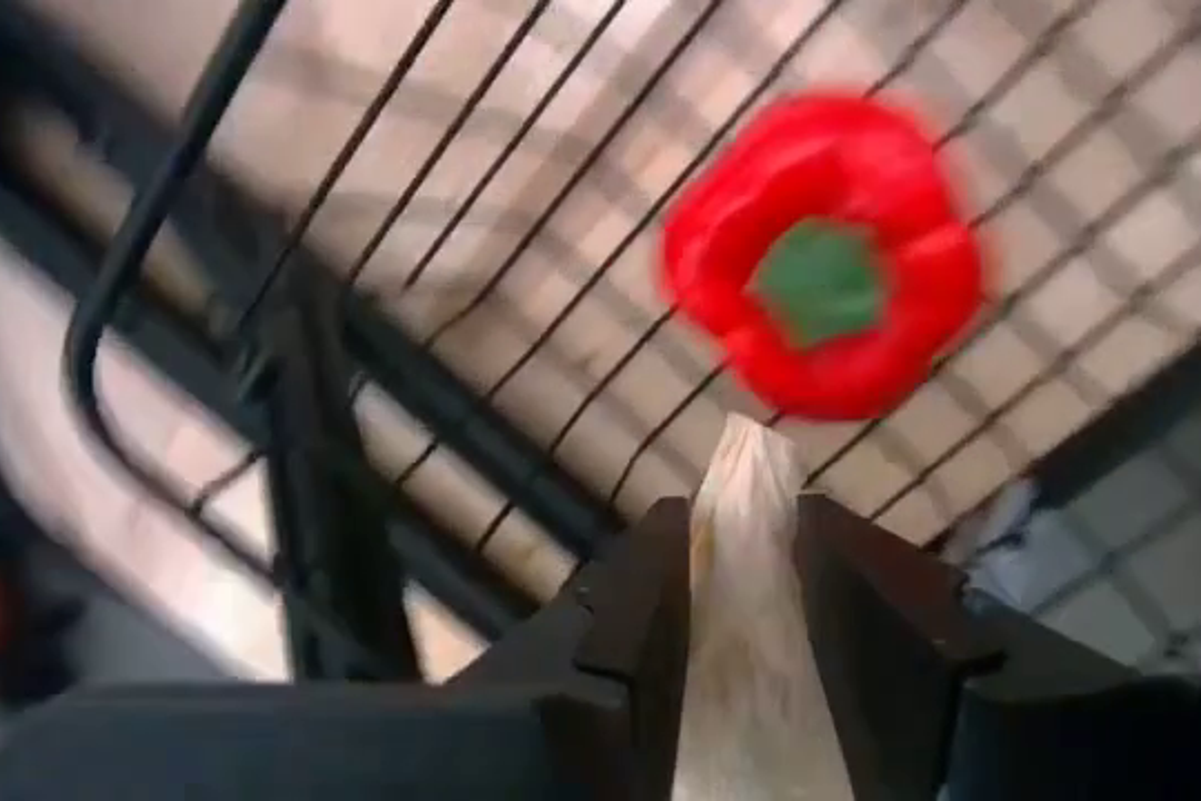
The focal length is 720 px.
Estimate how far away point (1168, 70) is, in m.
0.200
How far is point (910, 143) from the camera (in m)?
0.160
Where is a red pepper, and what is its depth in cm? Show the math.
Location: (830, 159)
Edges: (728, 360), (933, 155)
Apparent span = √((933 - 728)² + (360 - 155)²) = 290 px
Physical span ≈ 6.5 cm
Distance = focal length × physical span / apparent span = 720 × 6.5 / 290 = 16.1 cm
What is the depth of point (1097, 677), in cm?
5.4
